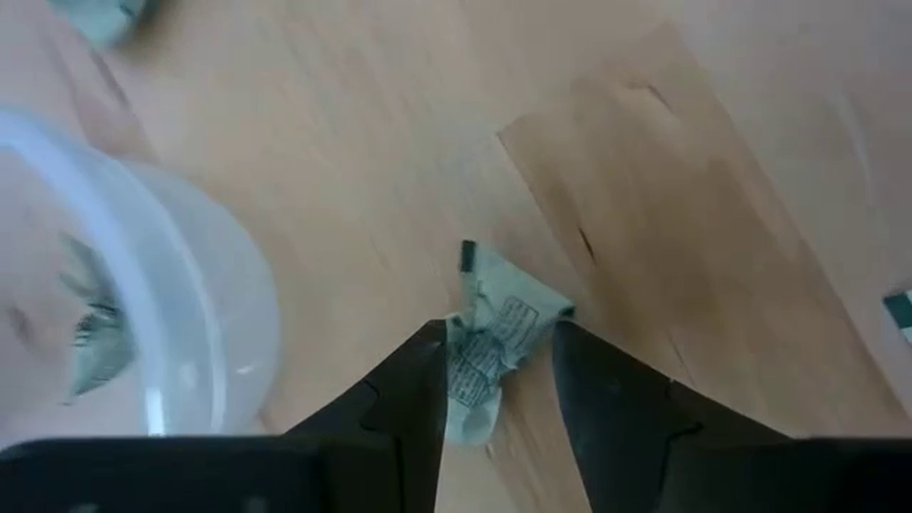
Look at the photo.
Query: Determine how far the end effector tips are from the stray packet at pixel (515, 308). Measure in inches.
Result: Approximately 0.3 inches.
